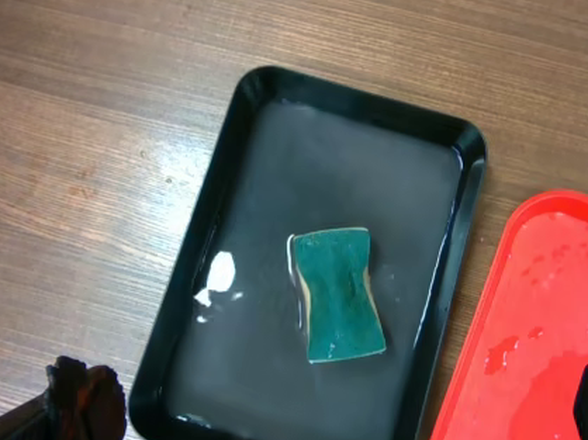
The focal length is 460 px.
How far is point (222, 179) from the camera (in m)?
0.347
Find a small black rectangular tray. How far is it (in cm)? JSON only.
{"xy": [338, 158], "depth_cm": 36.0}
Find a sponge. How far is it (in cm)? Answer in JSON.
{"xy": [328, 253], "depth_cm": 32.1}
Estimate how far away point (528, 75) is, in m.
0.378
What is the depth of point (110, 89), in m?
0.372
